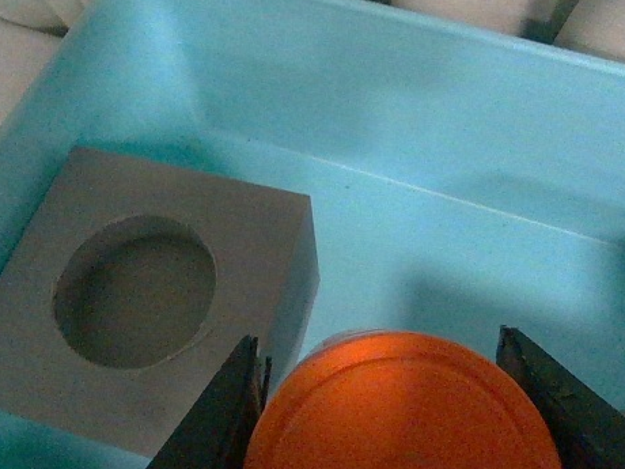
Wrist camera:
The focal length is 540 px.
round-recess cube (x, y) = x=137, y=297
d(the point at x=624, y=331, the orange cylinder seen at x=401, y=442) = 0.211 meters
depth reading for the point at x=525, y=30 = 0.200 meters
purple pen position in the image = not found
